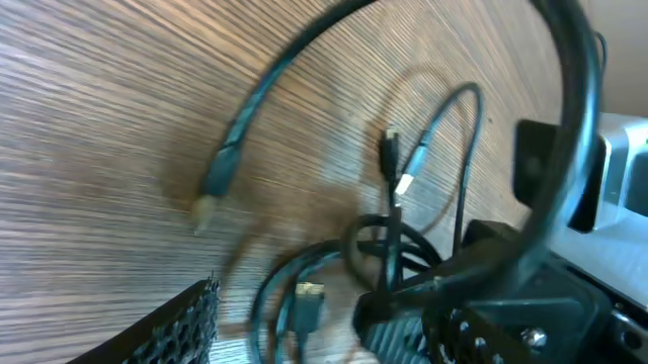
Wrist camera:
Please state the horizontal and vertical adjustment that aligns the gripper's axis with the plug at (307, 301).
left: 0.3 in; down: 2.0 in

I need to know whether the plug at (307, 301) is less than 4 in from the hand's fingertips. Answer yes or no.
yes

